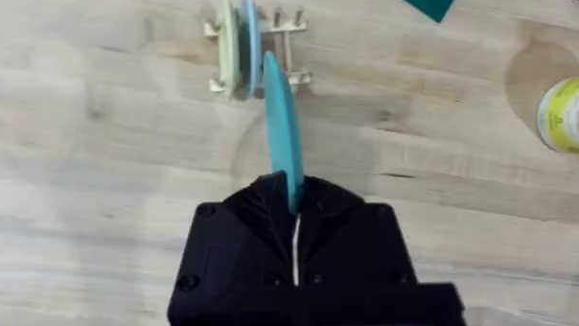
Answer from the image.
the spot at pixel 32,213/the blue plate at 250,38 closer to camera: The blue plate at 250,38.
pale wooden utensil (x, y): Not in this picture.
